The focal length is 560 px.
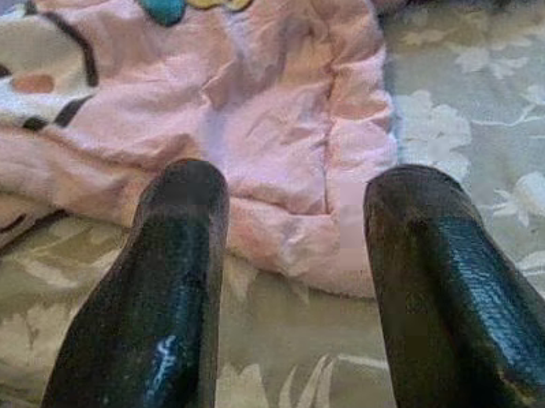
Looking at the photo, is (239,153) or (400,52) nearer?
(239,153)

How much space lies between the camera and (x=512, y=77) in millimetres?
453

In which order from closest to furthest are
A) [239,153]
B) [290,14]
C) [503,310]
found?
1. [503,310]
2. [239,153]
3. [290,14]

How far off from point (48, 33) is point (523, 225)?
14.78 inches

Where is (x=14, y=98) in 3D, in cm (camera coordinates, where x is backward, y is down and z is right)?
(-39.0, -7.7, -18.9)

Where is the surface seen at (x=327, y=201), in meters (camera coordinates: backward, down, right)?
(-0.364, -0.002, 0.035)

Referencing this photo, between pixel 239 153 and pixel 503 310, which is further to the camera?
pixel 239 153

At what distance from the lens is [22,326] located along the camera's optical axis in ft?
1.232

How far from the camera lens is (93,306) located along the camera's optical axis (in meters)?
0.066

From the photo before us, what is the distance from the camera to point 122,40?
1.364 feet

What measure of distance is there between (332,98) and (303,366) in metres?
0.199

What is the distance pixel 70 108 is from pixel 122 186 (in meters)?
0.074

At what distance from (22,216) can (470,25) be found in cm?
40.3

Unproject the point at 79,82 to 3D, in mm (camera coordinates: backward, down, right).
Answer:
(-409, -93, -147)

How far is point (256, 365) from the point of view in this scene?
1.161 ft

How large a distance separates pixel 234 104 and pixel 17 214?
0.570 ft

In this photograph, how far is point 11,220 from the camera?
1.222 feet

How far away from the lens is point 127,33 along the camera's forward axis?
41.7 cm

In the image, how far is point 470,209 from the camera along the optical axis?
0.272 feet

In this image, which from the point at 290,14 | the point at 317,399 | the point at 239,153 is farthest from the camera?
the point at 290,14

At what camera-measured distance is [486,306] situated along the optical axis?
0.206ft

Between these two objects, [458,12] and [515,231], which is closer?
[515,231]

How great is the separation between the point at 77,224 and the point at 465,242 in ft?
1.169
